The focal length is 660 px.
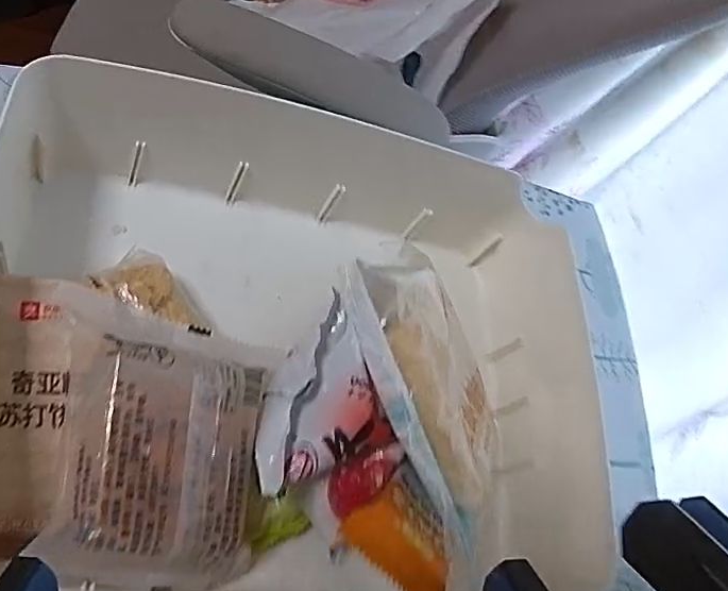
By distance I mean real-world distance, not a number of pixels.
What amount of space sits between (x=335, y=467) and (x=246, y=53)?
0.298 metres

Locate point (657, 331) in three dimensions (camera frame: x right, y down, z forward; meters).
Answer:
(0.242, 0.021, 0.500)

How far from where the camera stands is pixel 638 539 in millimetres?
146

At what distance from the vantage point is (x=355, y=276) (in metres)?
0.286

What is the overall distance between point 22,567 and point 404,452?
194 mm

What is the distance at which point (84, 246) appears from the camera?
13.20 inches

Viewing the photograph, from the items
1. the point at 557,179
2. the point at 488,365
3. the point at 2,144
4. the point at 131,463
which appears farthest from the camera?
the point at 557,179

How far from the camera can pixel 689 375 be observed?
0.464m

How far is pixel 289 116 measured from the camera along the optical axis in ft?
1.096

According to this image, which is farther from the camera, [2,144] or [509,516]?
[509,516]

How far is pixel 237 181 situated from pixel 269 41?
13.9cm

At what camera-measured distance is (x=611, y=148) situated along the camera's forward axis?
572 mm

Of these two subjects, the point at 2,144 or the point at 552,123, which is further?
the point at 552,123

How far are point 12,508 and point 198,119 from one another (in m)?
0.215

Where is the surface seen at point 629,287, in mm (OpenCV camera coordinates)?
(229, -13, 532)

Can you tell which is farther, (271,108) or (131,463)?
(271,108)

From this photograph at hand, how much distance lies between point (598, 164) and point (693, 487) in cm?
30.2

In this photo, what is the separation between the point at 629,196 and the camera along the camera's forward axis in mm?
536

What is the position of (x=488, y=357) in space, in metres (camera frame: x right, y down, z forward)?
(0.082, 0.039, 0.422)

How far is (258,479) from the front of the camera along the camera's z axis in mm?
280

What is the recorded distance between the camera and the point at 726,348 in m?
0.435

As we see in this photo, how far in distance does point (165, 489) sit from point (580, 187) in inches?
19.55

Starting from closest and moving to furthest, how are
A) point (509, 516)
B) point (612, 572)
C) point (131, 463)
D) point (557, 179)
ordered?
point (131, 463) < point (612, 572) < point (509, 516) < point (557, 179)
